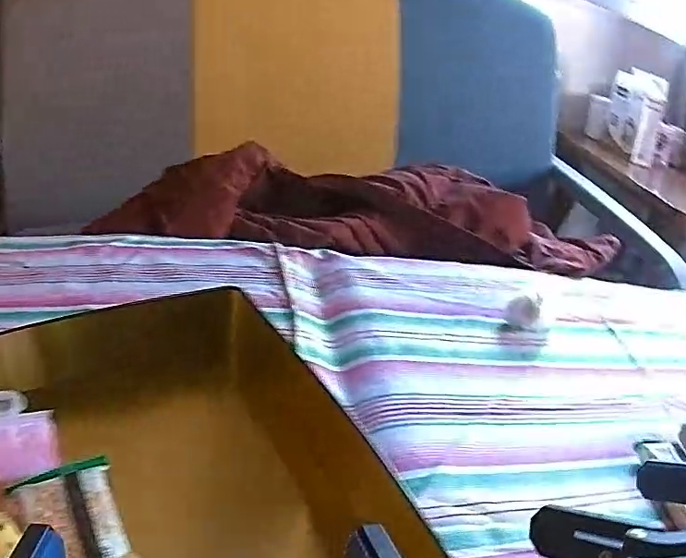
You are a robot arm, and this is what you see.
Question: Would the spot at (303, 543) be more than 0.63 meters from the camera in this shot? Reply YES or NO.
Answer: NO

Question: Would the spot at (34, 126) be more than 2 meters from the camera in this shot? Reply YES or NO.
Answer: NO

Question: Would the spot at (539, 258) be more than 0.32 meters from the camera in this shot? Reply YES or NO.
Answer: YES

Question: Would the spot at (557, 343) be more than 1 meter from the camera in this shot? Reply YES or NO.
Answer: NO

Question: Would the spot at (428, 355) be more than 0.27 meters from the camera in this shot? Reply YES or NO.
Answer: YES

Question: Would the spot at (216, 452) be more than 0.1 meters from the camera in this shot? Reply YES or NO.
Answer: YES

